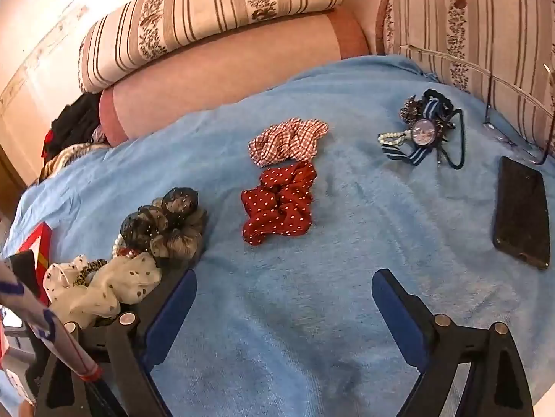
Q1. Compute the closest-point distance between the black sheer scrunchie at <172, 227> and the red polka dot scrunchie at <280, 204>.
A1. Roughly 4.6cm

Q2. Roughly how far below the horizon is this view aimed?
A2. Roughly 47 degrees

